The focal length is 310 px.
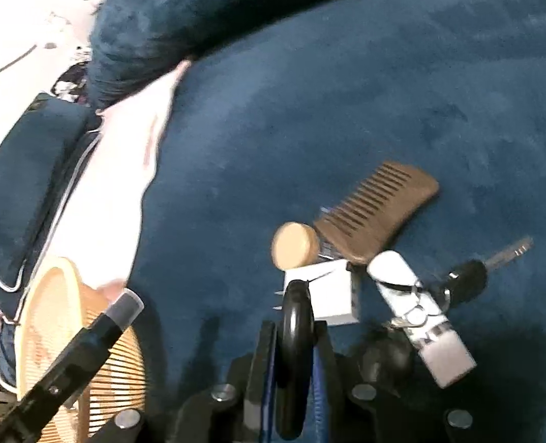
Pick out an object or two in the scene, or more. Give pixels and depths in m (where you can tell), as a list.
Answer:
- round wooden lid [295,244]: 0.229 m
- white charger [331,297]: 0.191 m
- blue pillow [21,199]
- black key [473,278]: 0.155 m
- white tube [421,321]: 0.153 m
- brown comb [375,208]: 0.211 m

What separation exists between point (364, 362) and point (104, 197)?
57.1 centimetres

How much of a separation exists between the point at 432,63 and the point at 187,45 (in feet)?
1.763

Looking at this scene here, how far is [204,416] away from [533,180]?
0.231 meters

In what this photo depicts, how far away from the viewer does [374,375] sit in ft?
0.524

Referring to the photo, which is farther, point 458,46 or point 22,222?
point 22,222

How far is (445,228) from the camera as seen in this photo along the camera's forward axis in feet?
0.611

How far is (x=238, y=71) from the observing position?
47.7cm

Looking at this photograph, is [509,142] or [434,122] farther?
[434,122]

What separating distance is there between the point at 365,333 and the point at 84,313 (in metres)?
0.225

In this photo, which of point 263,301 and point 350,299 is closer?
point 350,299

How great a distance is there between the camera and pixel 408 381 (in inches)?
6.05

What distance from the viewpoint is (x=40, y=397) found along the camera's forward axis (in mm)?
106

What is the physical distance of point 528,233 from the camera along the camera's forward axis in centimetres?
14.9

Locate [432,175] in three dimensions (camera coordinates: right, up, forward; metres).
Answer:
(0.117, 0.037, 0.209)

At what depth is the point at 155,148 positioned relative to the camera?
515 mm

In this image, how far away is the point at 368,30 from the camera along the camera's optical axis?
340 mm

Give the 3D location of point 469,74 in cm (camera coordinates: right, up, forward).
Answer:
(17.6, 14.3, 22.6)
